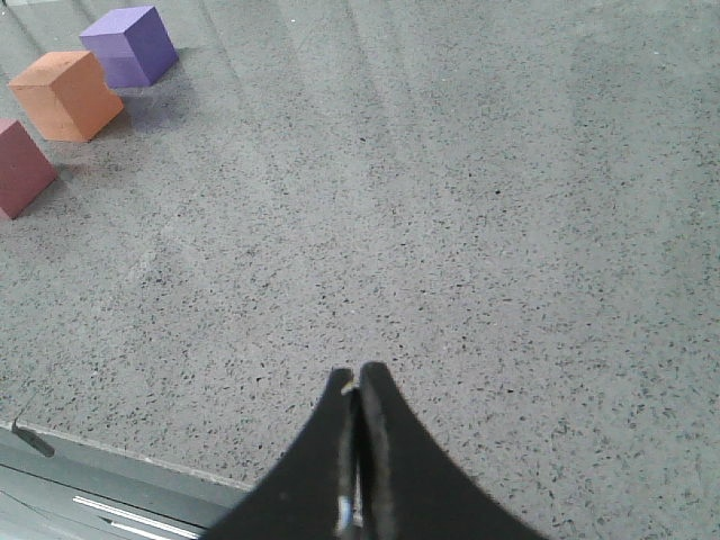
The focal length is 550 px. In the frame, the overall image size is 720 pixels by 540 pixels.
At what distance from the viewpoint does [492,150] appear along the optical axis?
15.47 inches

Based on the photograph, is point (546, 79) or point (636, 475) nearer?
point (636, 475)

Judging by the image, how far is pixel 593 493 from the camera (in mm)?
227

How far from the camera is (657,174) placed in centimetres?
34.2

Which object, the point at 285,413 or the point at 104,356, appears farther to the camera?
the point at 104,356

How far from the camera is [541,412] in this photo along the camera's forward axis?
0.25m

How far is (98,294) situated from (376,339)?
0.667 feet

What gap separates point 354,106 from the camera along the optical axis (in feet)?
1.56

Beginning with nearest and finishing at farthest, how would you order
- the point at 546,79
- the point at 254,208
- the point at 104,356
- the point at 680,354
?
the point at 680,354 < the point at 104,356 < the point at 254,208 < the point at 546,79

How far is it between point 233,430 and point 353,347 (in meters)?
0.07

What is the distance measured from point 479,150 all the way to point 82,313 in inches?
11.56

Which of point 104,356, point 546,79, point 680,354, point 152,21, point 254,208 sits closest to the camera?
point 680,354

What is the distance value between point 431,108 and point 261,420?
0.28 meters

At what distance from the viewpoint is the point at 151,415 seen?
0.987ft

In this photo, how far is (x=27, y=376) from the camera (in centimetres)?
34.1

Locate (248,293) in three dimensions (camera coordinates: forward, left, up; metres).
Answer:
(0.349, 0.068, -0.023)

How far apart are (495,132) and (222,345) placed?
0.24 metres

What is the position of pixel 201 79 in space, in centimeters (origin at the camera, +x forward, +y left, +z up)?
(57.8, 16.0, 18.4)

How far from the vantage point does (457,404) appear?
26.6 cm

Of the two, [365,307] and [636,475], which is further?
[365,307]

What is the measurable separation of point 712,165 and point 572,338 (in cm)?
15.5

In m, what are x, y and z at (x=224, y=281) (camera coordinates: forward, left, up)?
(0.361, 0.086, -0.016)

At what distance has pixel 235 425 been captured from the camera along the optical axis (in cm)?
28.5
